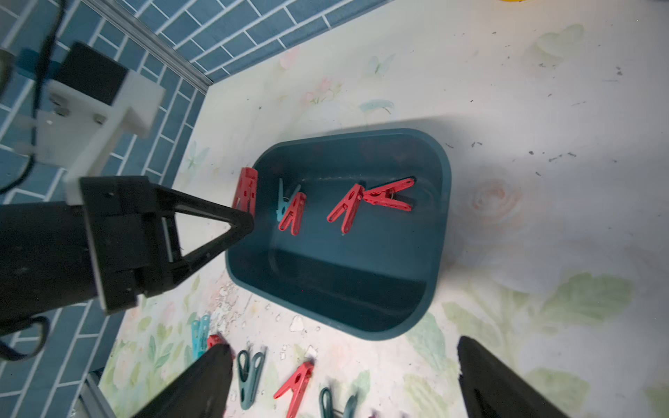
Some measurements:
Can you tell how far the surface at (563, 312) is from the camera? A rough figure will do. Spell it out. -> Seventeen centimetres
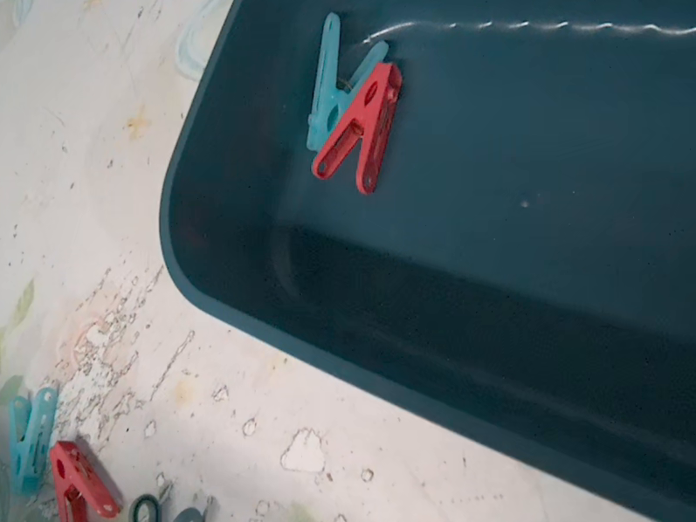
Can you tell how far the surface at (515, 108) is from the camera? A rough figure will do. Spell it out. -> Twenty-four centimetres
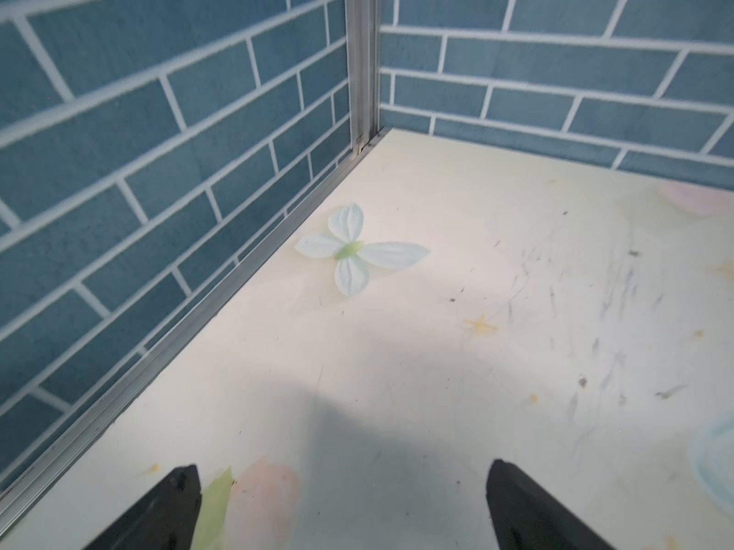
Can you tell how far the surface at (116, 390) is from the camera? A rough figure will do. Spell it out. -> Twenty centimetres
